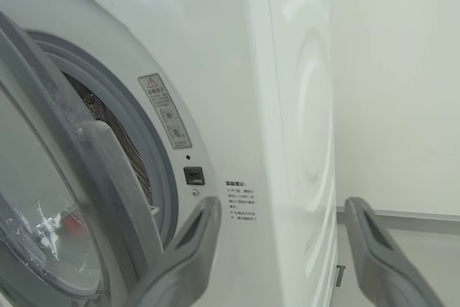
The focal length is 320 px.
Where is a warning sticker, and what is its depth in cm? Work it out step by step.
Position in the image: (167, 111)
Endpoints: (148, 75), (185, 148)
Size in the image = √((185 - 148)² + (148 - 75)²) = 82 px
Physical size ≈ 7.7 cm
Distance from the camera = focal length · physical size / size in the image = 320 · 7.7 / 82 = 30.0 cm
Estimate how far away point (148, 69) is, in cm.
28.7
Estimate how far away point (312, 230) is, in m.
0.490
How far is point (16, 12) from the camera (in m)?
0.300
